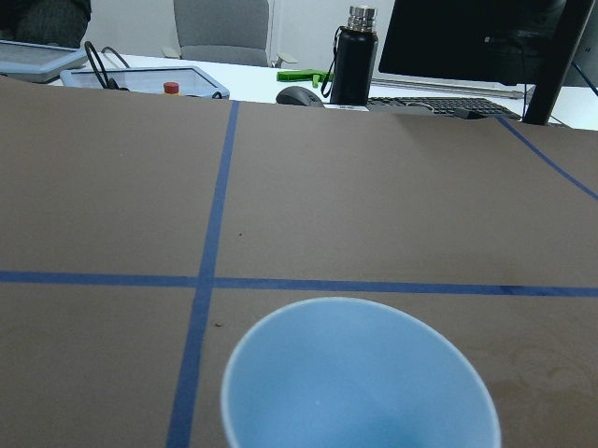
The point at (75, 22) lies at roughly 1322 mm from the camera.
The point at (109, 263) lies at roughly 288 mm from the camera.
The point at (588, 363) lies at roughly 257 mm from the camera.
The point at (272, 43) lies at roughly 2356 mm from the camera.
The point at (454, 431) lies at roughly 135 mm from the camera.
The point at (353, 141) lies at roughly 528 mm from the camera.
